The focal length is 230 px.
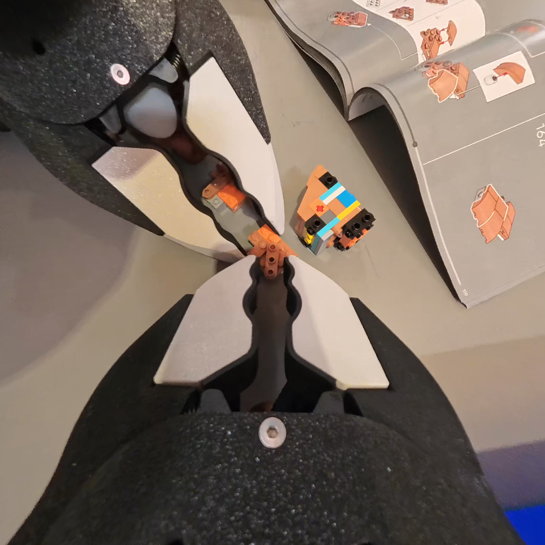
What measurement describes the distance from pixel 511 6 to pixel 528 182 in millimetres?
180

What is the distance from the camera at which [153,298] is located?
0.545 ft

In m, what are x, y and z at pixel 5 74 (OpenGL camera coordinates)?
(-0.089, 0.066, -0.076)

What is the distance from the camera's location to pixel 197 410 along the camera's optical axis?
0.062m

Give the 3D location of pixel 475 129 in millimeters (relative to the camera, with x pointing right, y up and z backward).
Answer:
(128, 90, -145)

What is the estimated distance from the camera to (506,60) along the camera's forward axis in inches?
5.69

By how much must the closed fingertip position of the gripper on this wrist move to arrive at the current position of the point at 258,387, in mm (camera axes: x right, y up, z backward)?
(-9, -84, -7)

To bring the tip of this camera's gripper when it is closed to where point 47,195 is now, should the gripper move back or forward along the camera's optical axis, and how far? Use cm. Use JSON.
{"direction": "forward", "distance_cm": 4.2}

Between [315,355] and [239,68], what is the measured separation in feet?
0.399

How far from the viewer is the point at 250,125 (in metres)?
0.112

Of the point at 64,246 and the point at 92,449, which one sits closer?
the point at 92,449

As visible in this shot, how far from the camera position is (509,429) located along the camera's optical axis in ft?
0.456

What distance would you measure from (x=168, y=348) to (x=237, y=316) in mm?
25

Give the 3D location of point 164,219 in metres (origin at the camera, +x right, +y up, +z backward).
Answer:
(-0.056, 0.027, -0.118)

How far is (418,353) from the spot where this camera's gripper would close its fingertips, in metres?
0.114

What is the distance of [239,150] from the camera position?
0.378ft

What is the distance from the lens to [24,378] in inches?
6.27

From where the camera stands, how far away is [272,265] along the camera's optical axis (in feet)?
0.477

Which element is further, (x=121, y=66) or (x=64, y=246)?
(x=64, y=246)

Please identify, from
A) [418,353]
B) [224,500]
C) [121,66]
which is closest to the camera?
[224,500]

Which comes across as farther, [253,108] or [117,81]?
[253,108]

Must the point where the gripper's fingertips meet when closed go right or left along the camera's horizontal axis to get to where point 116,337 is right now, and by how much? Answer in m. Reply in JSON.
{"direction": "left", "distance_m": 0.110}

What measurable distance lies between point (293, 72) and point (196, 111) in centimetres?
14.9

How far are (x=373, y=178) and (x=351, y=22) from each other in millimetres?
135

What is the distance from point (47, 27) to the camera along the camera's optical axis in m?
0.075

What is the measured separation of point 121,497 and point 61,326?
17.7 cm

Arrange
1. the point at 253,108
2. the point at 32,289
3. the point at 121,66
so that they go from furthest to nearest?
1. the point at 32,289
2. the point at 253,108
3. the point at 121,66
